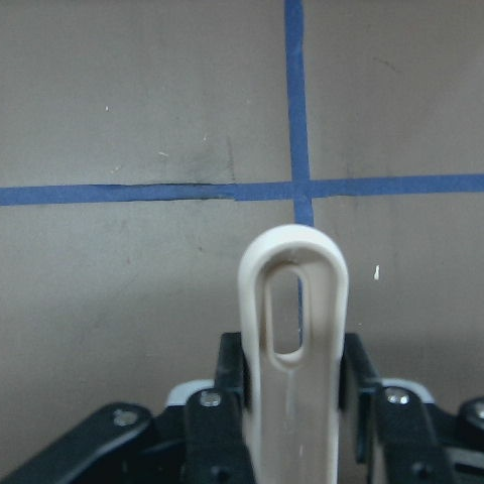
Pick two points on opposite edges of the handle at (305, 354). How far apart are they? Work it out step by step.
Real span ~ 2.9 cm
Edges: (245, 354), (341, 354)
Apparent span = 341 - 245 = 96 px
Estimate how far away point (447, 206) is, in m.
0.260
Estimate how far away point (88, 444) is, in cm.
9.3
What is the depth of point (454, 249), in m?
0.259
